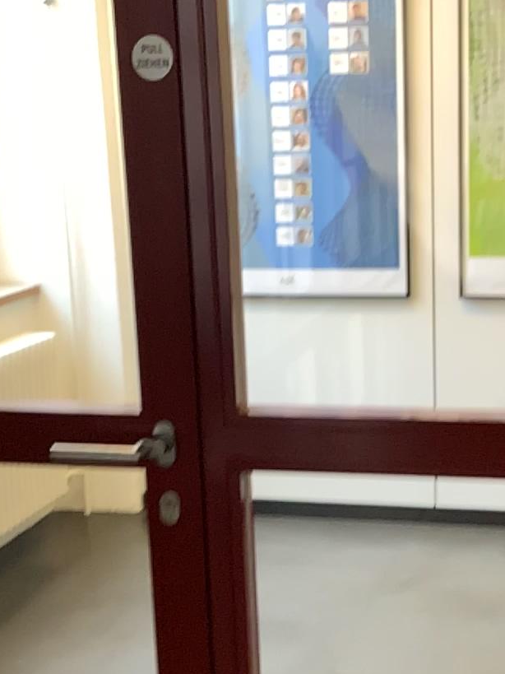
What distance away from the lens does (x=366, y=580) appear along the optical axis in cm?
423

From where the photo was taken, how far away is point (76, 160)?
15.8ft

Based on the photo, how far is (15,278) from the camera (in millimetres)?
4970

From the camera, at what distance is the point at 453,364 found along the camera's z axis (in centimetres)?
457

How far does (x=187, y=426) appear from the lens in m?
1.95

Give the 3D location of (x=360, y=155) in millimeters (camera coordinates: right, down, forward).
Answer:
(371, -622, 4534)

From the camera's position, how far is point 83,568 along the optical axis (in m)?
4.43

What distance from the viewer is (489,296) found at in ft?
14.8

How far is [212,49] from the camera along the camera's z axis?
1.87 metres

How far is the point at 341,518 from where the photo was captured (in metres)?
4.84

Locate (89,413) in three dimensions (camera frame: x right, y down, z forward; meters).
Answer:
(-0.25, 0.12, 2.08)
